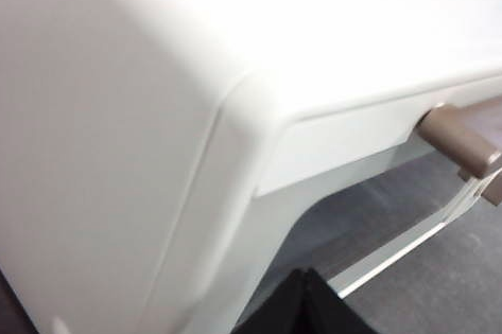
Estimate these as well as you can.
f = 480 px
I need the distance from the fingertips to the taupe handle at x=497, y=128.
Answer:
0.095 m away.
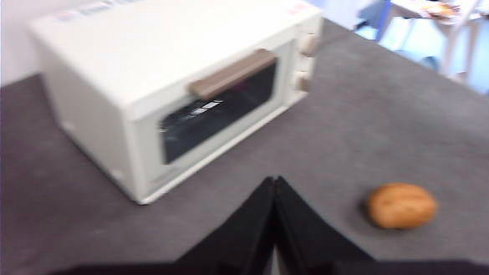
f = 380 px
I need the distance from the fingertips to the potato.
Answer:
0.446 m away.
